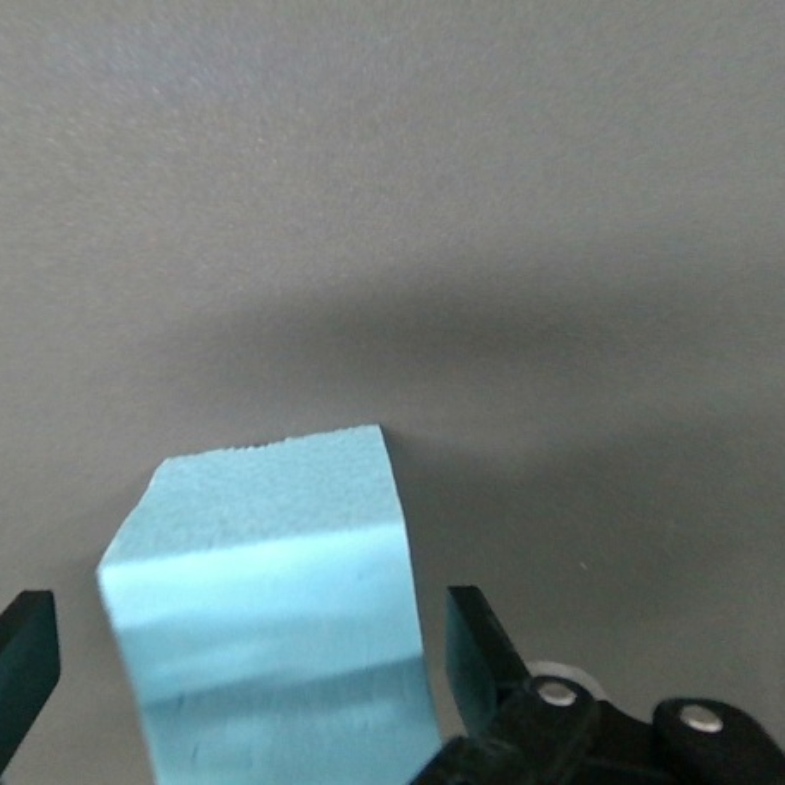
<question>Self-check: in my camera frame, up or down to aim at the blue block?</question>
<answer>up</answer>
